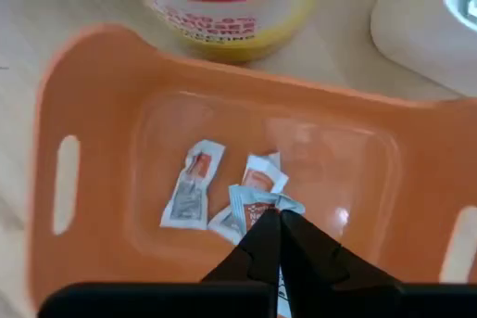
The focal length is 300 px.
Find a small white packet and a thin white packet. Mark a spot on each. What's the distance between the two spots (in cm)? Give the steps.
Small white packet: at (185, 211), depth ~ 19.6 cm
Thin white packet: at (263, 176), depth ~ 19.5 cm
Difference in the image plane ~ 5.6 cm
Depth difference = 19.6 - 19.5 = 0.1 cm
Straight-line distance = sqrt(difference in the image plane**2 + depth difference**2) = sqrt(5.6**2 + 0.1**2) = 5.6 cm
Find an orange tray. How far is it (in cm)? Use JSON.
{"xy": [391, 161], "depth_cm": 19.8}
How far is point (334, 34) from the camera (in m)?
0.185
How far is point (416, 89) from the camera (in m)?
0.191
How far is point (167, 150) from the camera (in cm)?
19.3
